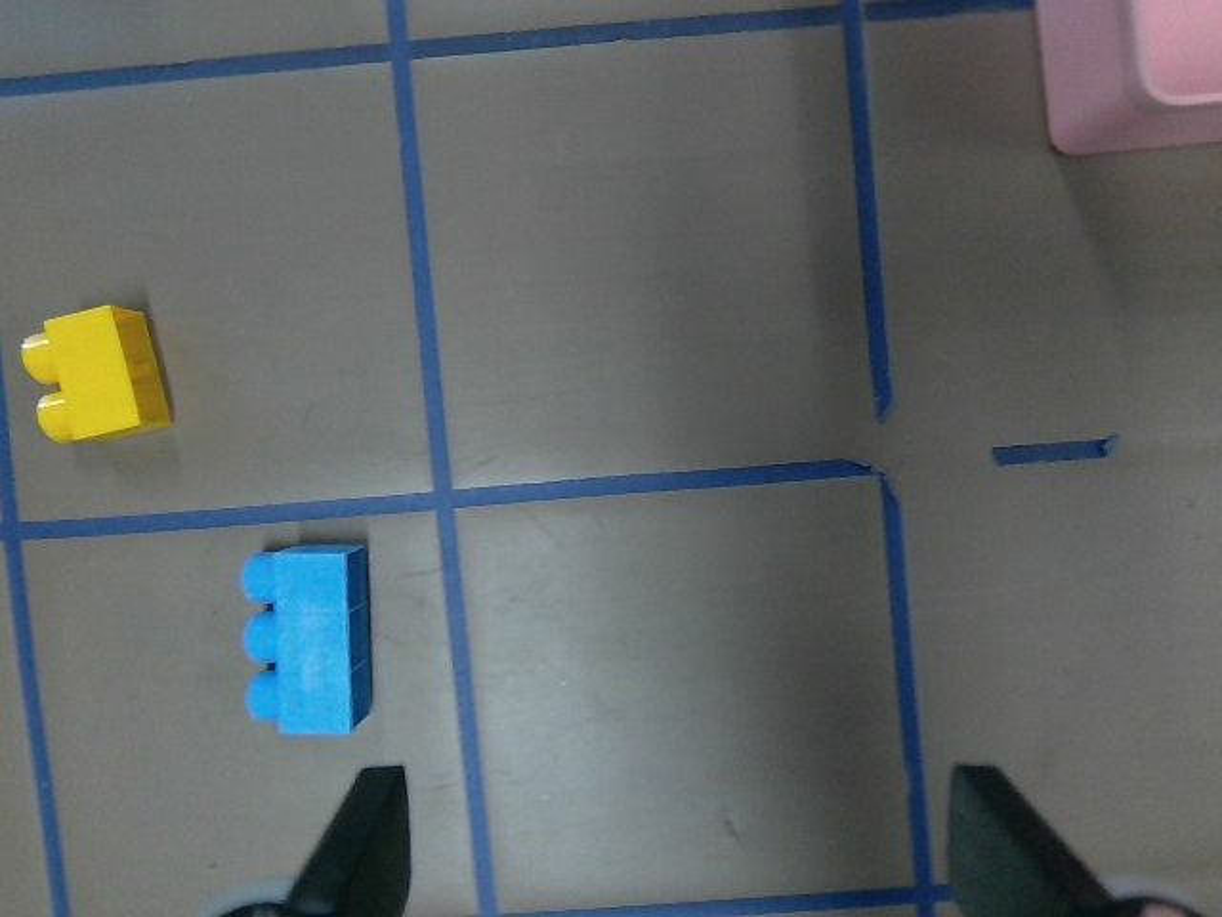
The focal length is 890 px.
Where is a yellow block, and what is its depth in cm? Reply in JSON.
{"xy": [96, 352], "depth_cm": 44.9}
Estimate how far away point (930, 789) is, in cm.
48.1
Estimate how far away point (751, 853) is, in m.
0.485
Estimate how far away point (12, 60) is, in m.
0.474
